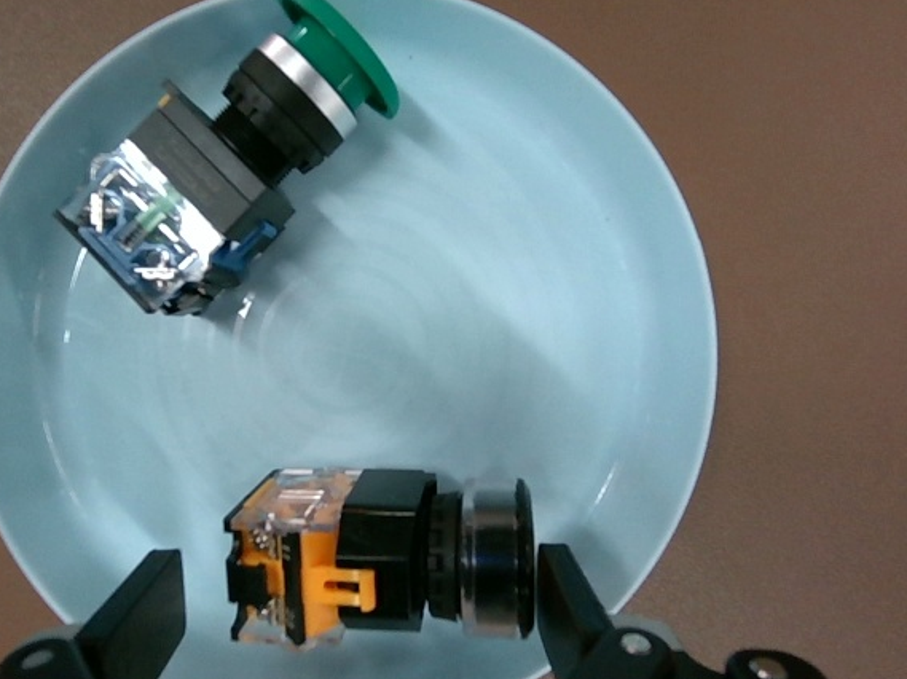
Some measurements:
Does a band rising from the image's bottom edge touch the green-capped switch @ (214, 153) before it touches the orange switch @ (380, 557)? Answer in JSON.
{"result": "no"}
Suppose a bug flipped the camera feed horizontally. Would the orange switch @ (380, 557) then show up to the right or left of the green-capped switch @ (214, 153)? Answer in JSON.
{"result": "left"}
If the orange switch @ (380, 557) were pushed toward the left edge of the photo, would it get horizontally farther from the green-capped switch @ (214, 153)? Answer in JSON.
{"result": "no"}
